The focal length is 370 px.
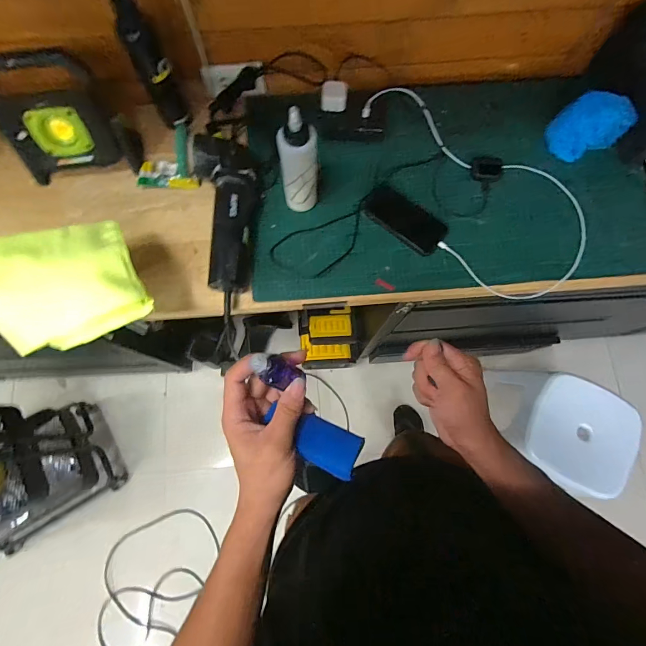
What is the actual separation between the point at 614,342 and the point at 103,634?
2.227m

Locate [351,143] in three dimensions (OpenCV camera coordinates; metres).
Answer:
(0.055, -0.349, 0.715)

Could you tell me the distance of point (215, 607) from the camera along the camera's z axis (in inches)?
12.83

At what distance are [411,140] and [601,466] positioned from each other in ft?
3.208

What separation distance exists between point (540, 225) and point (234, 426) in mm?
684

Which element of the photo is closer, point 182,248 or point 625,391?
point 182,248

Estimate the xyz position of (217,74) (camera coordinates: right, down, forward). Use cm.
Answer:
(-21.1, -49.8, 73.2)

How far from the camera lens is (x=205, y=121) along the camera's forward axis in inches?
29.78

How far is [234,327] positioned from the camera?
57.86 inches

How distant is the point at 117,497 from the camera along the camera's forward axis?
138.1 cm

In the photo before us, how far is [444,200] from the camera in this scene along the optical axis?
70.6 cm

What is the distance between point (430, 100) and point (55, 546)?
1898 millimetres

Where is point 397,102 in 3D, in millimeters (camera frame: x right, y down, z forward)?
(139, -416, 692)

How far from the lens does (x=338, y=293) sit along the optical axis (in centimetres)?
67.3

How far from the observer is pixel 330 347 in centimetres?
134.5

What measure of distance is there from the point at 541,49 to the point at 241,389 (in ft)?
2.928

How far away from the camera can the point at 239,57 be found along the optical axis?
0.722m

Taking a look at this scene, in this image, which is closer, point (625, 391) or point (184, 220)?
point (184, 220)

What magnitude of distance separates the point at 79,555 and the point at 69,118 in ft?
5.228

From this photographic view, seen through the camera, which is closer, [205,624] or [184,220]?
[205,624]

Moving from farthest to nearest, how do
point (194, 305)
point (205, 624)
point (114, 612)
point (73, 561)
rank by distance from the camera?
1. point (73, 561)
2. point (114, 612)
3. point (194, 305)
4. point (205, 624)

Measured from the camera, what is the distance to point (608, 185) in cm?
72.2

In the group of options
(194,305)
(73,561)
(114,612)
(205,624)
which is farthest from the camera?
(73,561)
